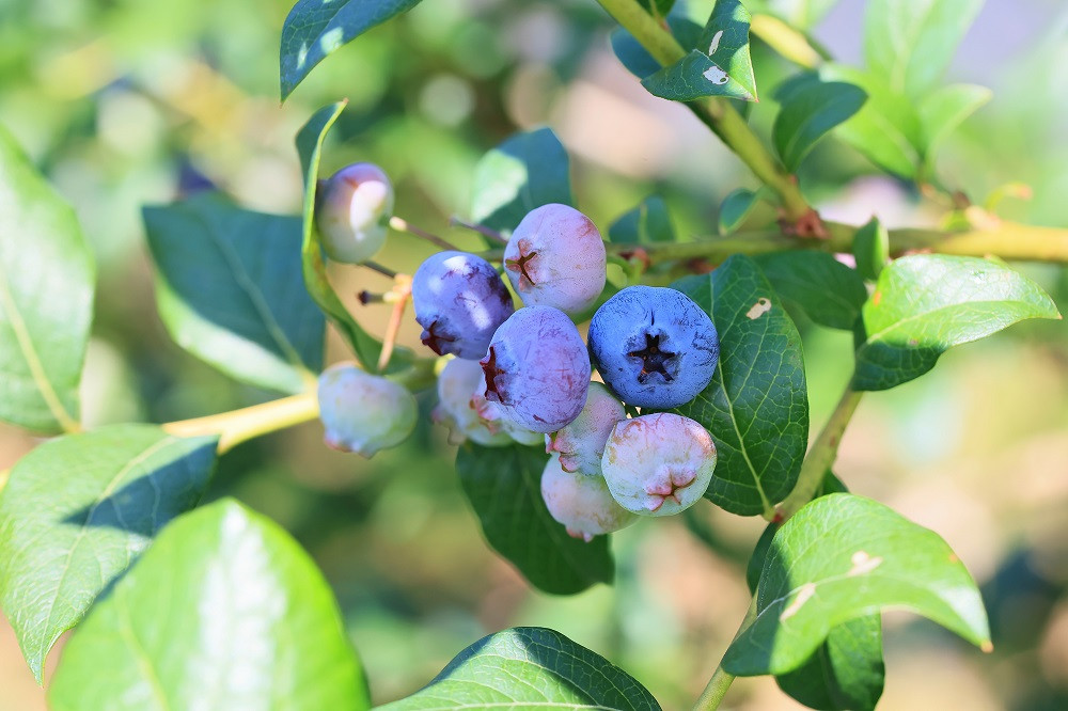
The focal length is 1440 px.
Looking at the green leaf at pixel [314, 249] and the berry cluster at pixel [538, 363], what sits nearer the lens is the berry cluster.
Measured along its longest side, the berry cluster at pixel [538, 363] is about 5 cm.
